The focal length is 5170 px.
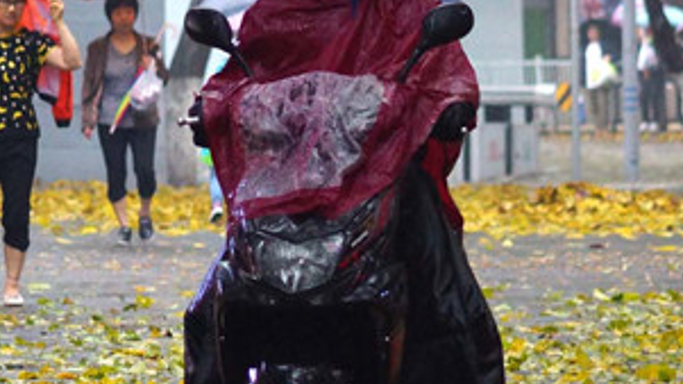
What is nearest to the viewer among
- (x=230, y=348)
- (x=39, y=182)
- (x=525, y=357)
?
(x=230, y=348)

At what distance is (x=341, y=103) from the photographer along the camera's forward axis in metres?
13.3

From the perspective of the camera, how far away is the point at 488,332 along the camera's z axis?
1389cm

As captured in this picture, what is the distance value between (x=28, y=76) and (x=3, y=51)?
205 millimetres

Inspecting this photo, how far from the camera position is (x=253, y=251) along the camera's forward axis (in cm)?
1289

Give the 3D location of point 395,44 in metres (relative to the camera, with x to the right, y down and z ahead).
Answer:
(0.15, -0.39, 13.79)

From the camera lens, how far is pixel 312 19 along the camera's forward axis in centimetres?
1384

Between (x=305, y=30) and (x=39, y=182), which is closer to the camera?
(x=305, y=30)

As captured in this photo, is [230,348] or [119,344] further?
[119,344]

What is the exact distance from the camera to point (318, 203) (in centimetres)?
1289

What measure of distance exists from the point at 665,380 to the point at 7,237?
26.9 feet

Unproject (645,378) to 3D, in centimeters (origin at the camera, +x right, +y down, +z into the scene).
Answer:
(126, 77, 2134)

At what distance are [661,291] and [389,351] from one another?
56.4 feet

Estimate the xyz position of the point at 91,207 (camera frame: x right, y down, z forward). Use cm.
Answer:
(-242, 15, 5020)

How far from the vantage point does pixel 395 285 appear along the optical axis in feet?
42.9

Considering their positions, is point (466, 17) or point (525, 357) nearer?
point (466, 17)

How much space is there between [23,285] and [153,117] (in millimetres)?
6450

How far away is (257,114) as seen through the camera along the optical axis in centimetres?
1336

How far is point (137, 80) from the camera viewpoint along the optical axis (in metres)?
37.1

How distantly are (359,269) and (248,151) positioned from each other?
2.11 ft

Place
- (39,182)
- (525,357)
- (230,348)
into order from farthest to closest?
(39,182)
(525,357)
(230,348)

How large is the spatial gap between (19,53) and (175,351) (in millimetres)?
4548

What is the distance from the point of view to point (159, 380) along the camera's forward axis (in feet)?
70.4
